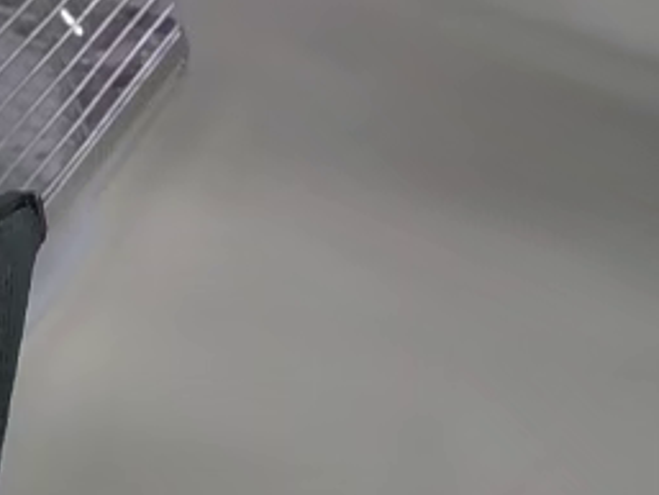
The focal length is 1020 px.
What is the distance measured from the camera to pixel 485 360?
0.914ft

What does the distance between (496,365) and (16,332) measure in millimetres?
200

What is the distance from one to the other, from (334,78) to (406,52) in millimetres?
28

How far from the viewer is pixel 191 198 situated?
31.9cm

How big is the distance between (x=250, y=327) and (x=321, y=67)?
4.21 inches

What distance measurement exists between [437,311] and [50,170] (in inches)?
5.04

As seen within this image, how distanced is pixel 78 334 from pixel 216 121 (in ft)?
0.291

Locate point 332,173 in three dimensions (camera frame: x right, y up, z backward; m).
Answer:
(0.001, 0.024, -0.322)

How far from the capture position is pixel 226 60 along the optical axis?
355mm

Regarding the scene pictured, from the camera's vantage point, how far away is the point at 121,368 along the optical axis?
0.284 metres

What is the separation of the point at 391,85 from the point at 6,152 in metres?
0.129

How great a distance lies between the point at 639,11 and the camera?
14.22 inches

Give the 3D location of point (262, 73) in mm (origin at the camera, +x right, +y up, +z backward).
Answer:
(-23, 61, -351)

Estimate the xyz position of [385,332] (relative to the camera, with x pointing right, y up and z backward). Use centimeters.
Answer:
(1.5, -2.3, -28.6)

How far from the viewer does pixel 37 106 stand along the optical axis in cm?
30.1

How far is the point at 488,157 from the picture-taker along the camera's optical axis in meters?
0.324

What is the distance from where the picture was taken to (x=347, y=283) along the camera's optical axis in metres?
0.297

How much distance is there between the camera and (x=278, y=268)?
0.990 ft
